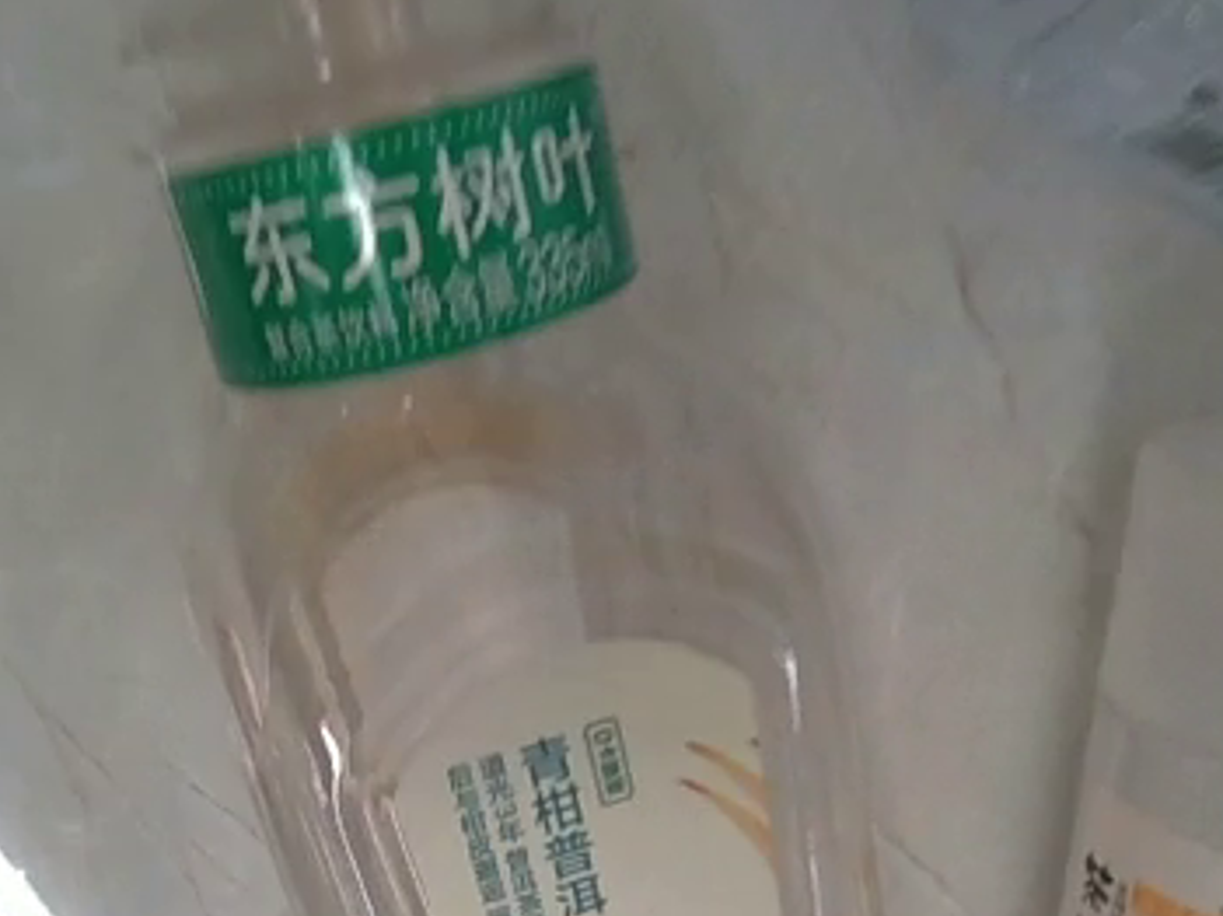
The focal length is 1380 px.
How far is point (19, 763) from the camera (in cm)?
16.6
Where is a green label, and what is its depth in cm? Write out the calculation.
Position in the image: (435, 235)
Edges: (199, 296), (617, 184)
Size in pixels = √((617 − 199)² + (296 − 184)²) = 433 px
Actual size ≈ 3.7 cm
Depth = focal length × actual size / size in pixels = 1380 × 3.7 / 433 = 11.8 cm
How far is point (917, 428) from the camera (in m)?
0.177
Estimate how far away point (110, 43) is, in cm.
14.1
